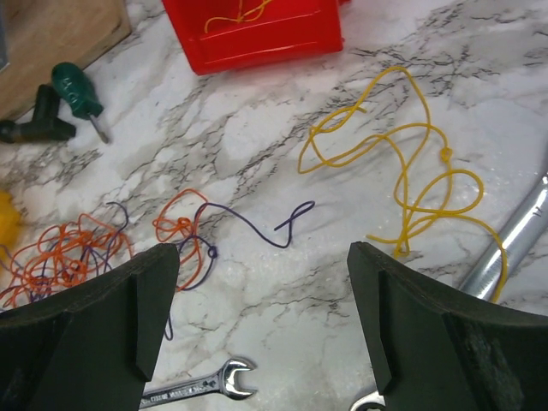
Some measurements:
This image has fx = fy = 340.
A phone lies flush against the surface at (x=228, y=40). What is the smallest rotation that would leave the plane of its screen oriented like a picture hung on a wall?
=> around 45 deg
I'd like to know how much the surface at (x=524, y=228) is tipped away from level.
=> around 5 deg
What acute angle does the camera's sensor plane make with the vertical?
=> around 65 deg
